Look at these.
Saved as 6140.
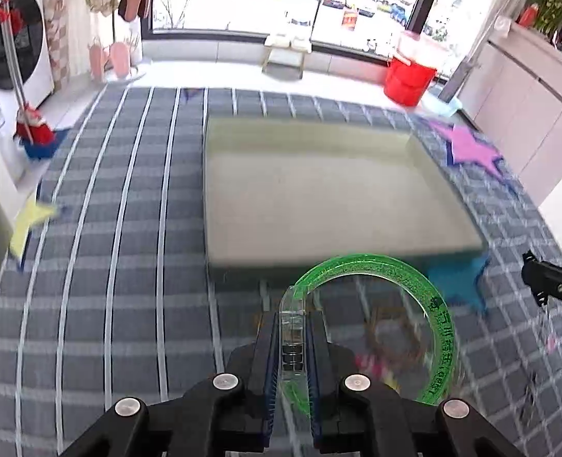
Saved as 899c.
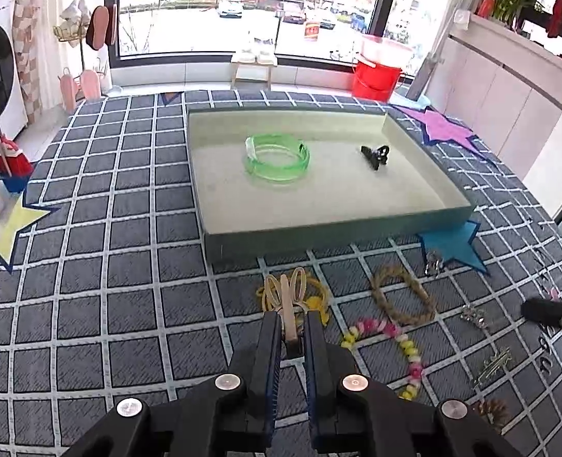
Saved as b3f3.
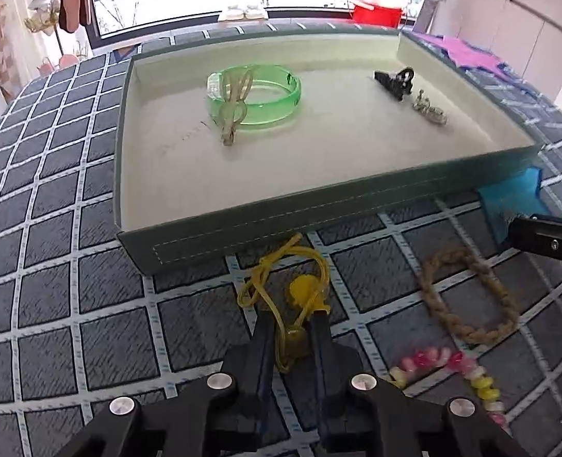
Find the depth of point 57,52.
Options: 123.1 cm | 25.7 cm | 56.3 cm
123.1 cm
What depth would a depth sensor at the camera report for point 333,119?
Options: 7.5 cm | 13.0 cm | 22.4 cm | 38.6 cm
22.4 cm
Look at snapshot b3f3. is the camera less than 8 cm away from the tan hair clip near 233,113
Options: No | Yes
No
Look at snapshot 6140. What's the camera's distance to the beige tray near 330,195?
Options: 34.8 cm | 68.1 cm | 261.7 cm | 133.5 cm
34.8 cm
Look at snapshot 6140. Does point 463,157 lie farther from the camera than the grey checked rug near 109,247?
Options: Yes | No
Yes
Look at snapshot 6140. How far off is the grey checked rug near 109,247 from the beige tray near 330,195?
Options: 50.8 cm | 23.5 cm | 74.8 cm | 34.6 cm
23.5 cm
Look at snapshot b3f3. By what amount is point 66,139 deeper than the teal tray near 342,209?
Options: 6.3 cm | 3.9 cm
6.3 cm
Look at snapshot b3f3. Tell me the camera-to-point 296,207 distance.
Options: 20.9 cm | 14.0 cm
14.0 cm
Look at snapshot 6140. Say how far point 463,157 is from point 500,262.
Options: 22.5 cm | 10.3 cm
22.5 cm
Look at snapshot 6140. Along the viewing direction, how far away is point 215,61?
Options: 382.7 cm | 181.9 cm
181.9 cm
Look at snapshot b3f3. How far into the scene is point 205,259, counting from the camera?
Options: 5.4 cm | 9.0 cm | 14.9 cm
14.9 cm
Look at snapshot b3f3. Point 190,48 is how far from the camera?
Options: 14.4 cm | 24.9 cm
24.9 cm
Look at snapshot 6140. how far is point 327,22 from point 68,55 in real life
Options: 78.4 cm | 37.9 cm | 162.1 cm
162.1 cm
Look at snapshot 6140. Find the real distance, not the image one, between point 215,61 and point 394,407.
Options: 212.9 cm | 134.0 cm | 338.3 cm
212.9 cm
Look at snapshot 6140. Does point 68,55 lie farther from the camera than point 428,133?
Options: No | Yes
Yes
